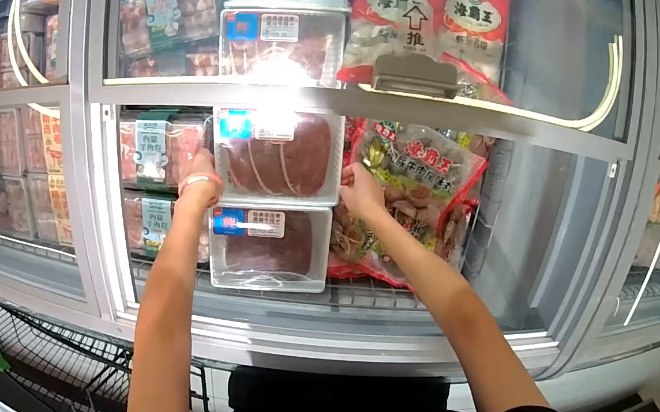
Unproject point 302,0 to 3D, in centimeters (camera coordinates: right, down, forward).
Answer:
(-3.7, -35.0, 53.2)

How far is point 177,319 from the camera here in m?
0.339

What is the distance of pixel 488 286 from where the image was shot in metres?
0.669

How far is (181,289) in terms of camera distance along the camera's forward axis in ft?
1.206

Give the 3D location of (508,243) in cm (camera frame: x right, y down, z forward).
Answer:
(35.1, 7.5, 63.1)

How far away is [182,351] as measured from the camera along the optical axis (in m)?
0.327

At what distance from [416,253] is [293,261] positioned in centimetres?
28.7

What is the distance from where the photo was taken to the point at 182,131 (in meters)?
0.596

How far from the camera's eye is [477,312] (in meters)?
0.371

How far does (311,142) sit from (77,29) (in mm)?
420

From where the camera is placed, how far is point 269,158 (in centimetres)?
60.3

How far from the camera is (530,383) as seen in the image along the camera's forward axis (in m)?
0.266

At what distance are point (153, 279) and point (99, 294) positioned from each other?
122mm

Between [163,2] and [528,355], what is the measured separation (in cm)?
92.9

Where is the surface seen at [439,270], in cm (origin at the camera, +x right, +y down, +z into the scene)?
(13.8, 8.0, 42.7)

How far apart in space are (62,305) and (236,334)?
28.2 cm

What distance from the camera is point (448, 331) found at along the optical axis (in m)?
0.392

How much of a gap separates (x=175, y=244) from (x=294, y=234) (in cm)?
27.8
